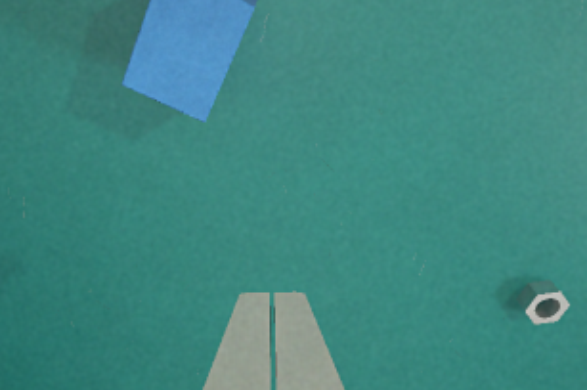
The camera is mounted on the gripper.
Operator: How far off is the block at pixel (188, 39) from the hand's fingertips?
(A) 8.4 inches (B) 21.5 inches (C) 13.4 inches (D) 5.2 inches
Robot: D
Operator: Is the nut at pixel (545, 308) left or right of the robot hand?
(A) left (B) right
Robot: B
Operator: How far is the nut at pixel (545, 308) displaced vertically from the end effector's aim, in the end effector frame?
(A) up by 5.5 inches (B) down by 5.5 inches
Robot: B
Operator: what correction lines the end effector up with the spot at (326, 100)? horizontal and vertical
(A) left by 1.3 inches, up by 0.2 inches (B) right by 1.3 inches, up by 0.2 inches
Robot: B
